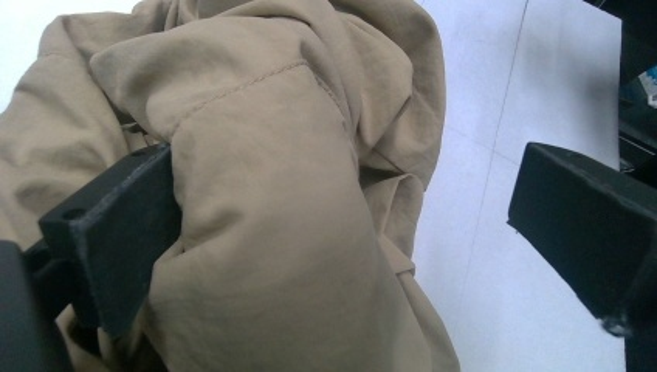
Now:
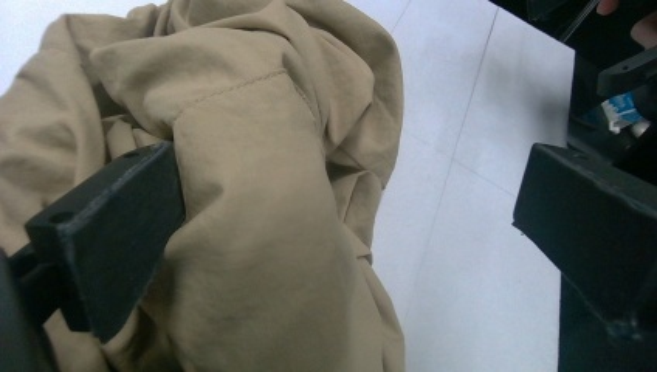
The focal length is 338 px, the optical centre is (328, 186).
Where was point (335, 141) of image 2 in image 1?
[369, 143]
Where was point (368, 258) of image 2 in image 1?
[411, 271]
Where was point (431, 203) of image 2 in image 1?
[473, 202]
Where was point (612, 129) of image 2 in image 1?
[651, 103]
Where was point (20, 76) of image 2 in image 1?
[21, 89]
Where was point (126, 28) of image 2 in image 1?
[130, 25]
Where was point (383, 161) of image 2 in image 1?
[424, 162]
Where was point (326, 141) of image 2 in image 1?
[358, 143]
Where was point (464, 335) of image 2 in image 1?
[518, 350]
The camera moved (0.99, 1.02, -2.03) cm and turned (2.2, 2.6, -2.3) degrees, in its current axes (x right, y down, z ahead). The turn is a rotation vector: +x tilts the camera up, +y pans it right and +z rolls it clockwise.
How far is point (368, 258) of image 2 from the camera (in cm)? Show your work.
Same point in image 1: (411, 271)
Lens distortion: small
Corrected for the turn = (411, 271) rotated by (-2.2, -2.6, 2.3) degrees = (392, 287)
Disparity in y = 287 - 258 = 29 px
Pixels from centre = 287 - 186 = 101 px
Depth = (focal length * move down - pixels from centre * move ahead) / disparity = (338 * 1.02 - 101 * (-2.03)) / 29 = (344.76 - (-205.03)) / 29 = 549.79 / 29 = 19.0 cm
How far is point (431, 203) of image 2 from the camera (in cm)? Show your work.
Same point in image 1: (473, 202)
Lens distortion: small
Corrected for the turn = (473, 202) rotated by (-2.2, -2.6, 2.3) degrees = (455, 220)
Disparity in x = 455 - 431 = 24 px
Pixels from centre = 455 - 328 = 127 px
Depth = (focal length * move right - pixels from centre * move ahead) / disparity = (338 * 0.99 - 127 * (-2.03)) / 24 = (334.62 - (-257.81)) / 24 = 592.43 / 24 = 24.7 cm
